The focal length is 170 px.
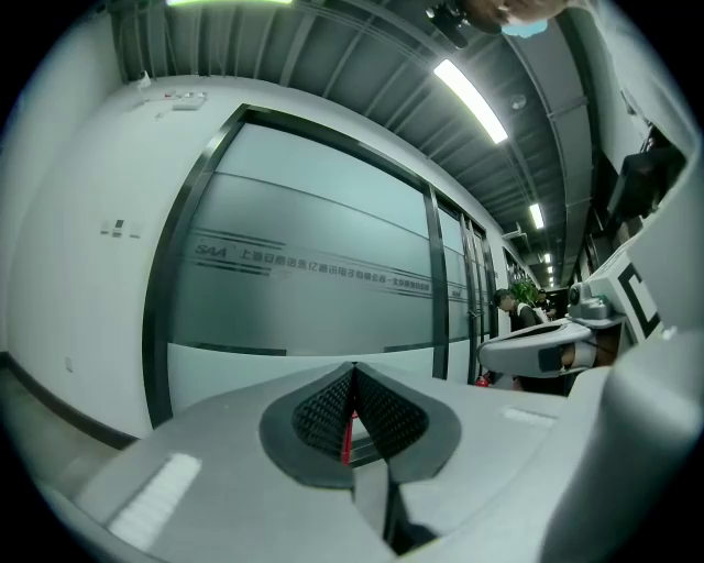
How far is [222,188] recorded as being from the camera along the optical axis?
0.793 m

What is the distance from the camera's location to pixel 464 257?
191.3 cm

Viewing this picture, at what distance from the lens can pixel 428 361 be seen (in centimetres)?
130.8

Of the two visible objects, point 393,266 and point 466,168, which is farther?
point 466,168

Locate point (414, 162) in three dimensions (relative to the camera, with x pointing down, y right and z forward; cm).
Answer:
(-141.4, 74.9, 168.4)

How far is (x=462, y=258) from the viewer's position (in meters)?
1.881

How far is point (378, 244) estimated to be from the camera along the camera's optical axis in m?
1.261

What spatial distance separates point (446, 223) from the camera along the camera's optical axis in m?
1.828

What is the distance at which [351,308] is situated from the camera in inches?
41.70

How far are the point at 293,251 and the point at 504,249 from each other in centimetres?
437.6

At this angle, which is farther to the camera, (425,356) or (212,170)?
(425,356)

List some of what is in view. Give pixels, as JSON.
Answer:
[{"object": "box", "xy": [349, 434]}]

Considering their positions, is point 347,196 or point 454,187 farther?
point 454,187

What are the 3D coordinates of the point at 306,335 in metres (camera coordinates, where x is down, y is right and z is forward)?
(0.322, -0.258, 0.896)

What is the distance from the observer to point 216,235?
0.754 metres

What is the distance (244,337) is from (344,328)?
1.886 feet

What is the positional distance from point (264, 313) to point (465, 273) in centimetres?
219.8

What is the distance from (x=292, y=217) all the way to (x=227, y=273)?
50.9 cm
